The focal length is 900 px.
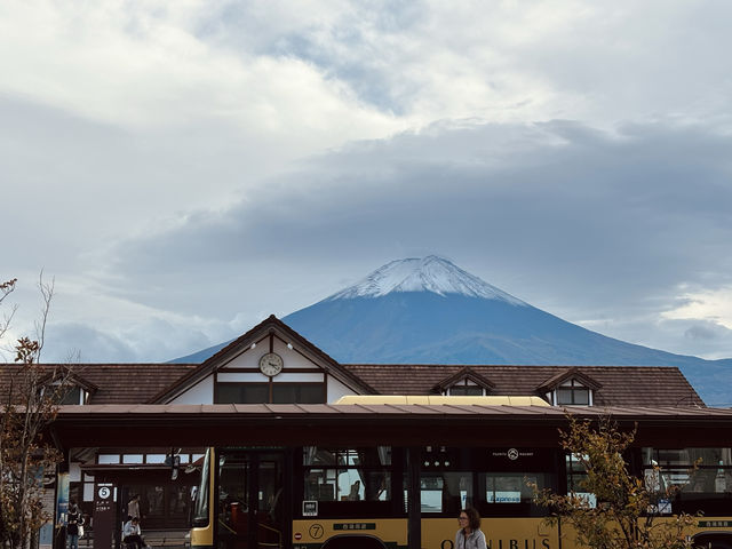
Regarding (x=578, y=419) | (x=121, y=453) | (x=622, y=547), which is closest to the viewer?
(x=622, y=547)

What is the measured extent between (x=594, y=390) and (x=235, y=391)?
50.6ft

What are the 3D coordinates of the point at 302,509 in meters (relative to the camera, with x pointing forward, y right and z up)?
(15.12, -1.06, -3.94)

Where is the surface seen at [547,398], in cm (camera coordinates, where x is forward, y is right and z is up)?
(3834, 771, -528)

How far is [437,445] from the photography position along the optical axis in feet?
51.1

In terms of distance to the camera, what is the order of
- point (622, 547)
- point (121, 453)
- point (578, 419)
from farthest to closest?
1. point (121, 453)
2. point (578, 419)
3. point (622, 547)

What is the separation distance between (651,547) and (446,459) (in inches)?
184

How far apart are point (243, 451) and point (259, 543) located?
5.37ft

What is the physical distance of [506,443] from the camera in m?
15.6

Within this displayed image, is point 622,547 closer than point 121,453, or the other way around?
point 622,547

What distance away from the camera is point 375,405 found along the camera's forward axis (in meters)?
16.7

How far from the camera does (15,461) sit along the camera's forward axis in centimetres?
1225

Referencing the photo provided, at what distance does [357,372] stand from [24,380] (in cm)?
2191

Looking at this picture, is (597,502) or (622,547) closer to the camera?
(622,547)

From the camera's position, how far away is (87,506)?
36375 millimetres

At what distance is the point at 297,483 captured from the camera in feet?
50.4

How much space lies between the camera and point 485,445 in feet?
51.1

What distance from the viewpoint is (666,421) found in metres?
15.5

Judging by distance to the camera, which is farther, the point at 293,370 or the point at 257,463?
the point at 293,370

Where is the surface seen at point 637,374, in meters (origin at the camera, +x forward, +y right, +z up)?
(40.91, 12.33, -4.54)

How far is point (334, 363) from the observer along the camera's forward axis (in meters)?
33.8

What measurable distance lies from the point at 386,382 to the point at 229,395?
303 inches

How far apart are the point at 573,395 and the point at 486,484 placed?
942 inches
